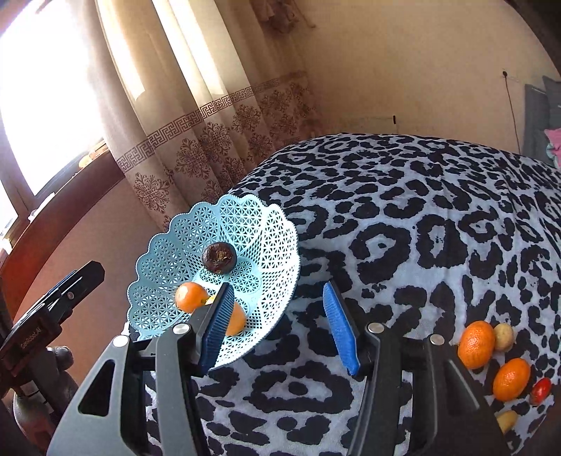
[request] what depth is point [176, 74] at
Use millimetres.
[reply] It's 491 millimetres away.
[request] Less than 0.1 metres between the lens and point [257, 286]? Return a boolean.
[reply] false
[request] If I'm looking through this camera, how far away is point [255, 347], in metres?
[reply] Approximately 0.189 metres.
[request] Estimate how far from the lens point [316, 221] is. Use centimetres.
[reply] Looks like 28.1 centimetres.
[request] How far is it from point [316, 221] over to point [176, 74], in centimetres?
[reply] It's about 64.3 centimetres.
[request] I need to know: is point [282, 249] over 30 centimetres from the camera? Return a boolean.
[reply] false
